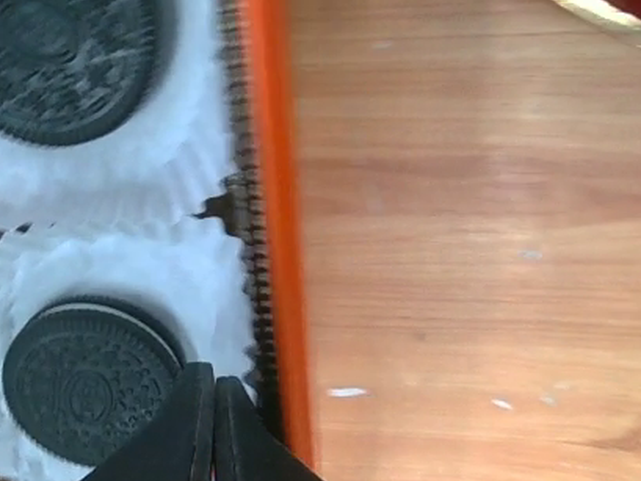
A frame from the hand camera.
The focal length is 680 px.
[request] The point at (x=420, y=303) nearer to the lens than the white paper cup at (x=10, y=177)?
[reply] Nope
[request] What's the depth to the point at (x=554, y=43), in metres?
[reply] It's roughly 0.143 metres from the lens.
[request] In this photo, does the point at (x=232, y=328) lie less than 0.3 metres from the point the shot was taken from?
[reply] Yep
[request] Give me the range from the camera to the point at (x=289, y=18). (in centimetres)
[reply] The point at (x=289, y=18) sits about 14.0 centimetres away.
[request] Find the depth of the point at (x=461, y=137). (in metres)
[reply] That's 0.149 metres.
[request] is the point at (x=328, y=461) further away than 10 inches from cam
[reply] Nope
